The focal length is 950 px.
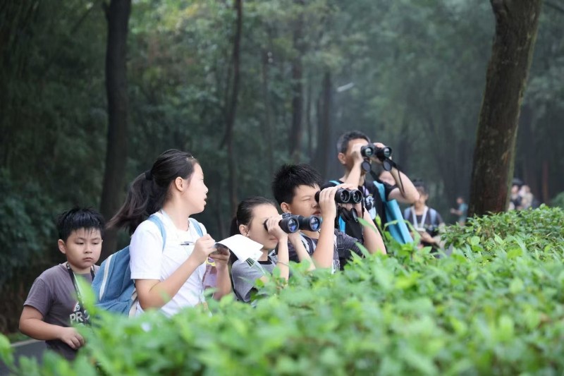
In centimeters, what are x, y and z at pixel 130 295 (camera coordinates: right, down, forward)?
(-74, 53, 468)

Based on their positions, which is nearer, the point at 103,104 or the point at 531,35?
the point at 531,35

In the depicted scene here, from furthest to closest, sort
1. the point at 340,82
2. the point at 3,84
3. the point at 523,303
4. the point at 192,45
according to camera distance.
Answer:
the point at 340,82
the point at 192,45
the point at 3,84
the point at 523,303

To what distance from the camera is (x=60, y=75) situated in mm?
20078

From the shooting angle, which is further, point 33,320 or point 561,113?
point 561,113

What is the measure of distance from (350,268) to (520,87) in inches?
255

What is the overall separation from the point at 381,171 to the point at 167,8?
23992 millimetres

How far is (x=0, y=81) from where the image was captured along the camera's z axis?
52.7 feet

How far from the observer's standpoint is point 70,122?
20.2 meters

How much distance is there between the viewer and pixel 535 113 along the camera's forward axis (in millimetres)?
37312

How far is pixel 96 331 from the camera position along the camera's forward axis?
277cm

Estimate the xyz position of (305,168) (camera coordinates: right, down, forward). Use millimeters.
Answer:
(150, -125, 6031)

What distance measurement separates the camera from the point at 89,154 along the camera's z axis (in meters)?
21.1

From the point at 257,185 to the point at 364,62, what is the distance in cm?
896

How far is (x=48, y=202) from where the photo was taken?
619 inches

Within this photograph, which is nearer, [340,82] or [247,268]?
[247,268]

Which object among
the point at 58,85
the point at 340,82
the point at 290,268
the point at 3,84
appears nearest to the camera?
the point at 290,268

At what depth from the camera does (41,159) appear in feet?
62.0

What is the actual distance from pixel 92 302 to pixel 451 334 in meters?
1.02

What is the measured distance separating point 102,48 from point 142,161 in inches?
268

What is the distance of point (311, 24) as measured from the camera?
36.3 m

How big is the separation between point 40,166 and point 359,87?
33955 mm

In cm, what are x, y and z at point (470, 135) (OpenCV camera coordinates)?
(808, -224, 4072)
